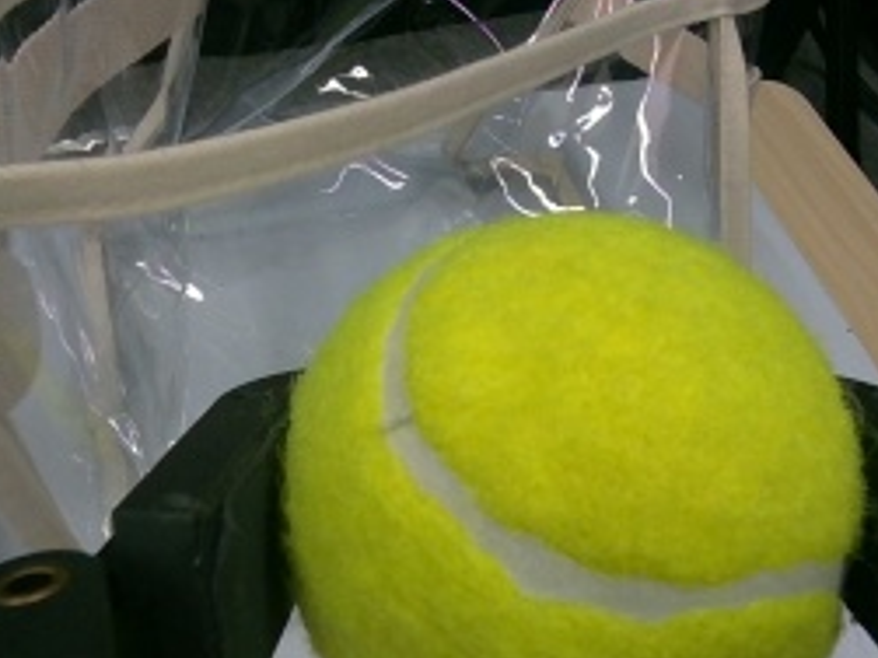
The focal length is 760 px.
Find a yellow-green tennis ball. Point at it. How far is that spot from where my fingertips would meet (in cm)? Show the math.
Where the fingertips would meet: pixel (552, 421), depth ≈ 11.2 cm
Yellow-green tennis ball: pixel (578, 477), depth ≈ 6.5 cm
Forward = object depth - fingertip depth = 6.5 - 11.2 = -4.7 cm
Right of the fingertips ≈ -0.1 cm
Down from the fingertips ≈ 0.2 cm
Distance = √(forward² + right² + down²) = √((-4.7)² + (-0.1)² + 0.2²) = 4.7 cm
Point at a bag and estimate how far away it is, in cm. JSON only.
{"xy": [145, 197], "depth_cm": 12.2}
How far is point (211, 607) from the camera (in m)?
0.066
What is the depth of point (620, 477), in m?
0.065
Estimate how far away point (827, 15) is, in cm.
130.7
